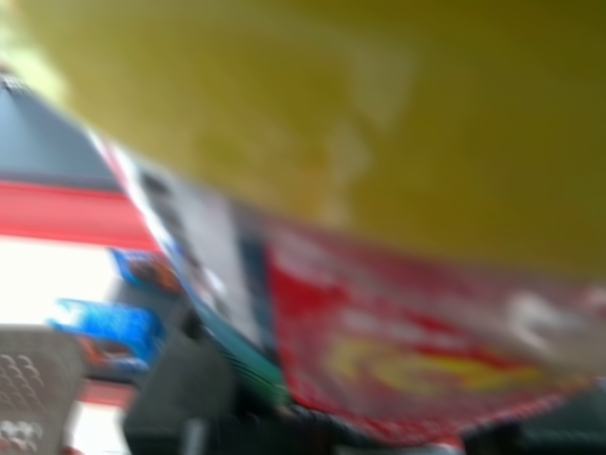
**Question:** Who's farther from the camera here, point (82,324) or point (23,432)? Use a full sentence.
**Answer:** Comparing point (23,432) and point (82,324), the more distant object is point (82,324).

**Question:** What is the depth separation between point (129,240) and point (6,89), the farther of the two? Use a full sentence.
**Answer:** The offset in depth of point (6,89) relative to point (129,240) is 5.5 cm.

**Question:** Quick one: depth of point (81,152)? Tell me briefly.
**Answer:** Point (81,152) sits 29.4 cm from the camera.

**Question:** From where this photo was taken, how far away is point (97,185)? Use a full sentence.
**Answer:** From where the picture was taken, point (97,185) is about 27.6 cm away.

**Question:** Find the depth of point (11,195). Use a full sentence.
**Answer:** Seen from the camera, point (11,195) lies at a depth of 27.7 cm.

